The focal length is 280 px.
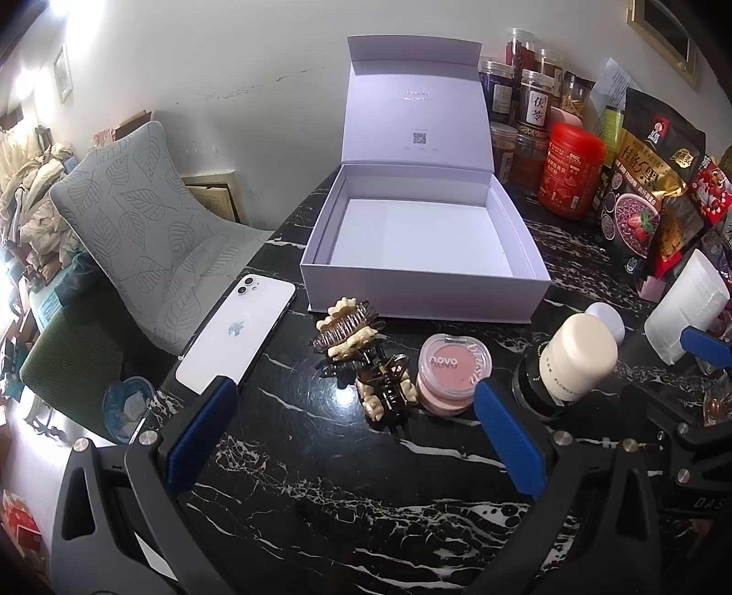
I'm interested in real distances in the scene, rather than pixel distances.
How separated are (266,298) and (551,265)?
349mm

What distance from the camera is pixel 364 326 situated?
0.688 feet

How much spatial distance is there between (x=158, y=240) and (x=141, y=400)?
0.556 meters

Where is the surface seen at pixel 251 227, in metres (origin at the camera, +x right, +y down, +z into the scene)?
(-0.387, -0.242, 0.964)

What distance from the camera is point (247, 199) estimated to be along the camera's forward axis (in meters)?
0.874

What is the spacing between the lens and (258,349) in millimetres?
240

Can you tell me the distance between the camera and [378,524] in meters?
0.144

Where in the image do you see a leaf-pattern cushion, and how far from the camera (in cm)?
(137, 224), 58.9 cm

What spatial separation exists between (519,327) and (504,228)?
139mm

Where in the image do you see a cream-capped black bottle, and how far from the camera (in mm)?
[574, 362], 136 mm

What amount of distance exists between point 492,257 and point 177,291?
2.473 ft

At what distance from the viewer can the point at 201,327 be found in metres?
0.268

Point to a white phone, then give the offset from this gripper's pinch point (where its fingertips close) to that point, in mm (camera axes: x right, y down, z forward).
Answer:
[238, 337], offset (-112, 7, 118)

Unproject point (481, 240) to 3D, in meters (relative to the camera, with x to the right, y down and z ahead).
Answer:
(0.161, -0.069, 0.332)

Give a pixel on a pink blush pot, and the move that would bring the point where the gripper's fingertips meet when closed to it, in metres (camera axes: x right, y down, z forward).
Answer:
[453, 373], offset (0.070, 0.023, 0.059)

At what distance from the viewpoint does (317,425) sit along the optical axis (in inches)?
7.81

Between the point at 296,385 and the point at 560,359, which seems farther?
the point at 296,385

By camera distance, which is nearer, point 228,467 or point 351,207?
point 228,467

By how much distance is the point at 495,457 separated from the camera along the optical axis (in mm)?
168

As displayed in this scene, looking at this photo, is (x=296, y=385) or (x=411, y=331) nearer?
(x=296, y=385)

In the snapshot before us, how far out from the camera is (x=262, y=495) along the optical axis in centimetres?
15.8
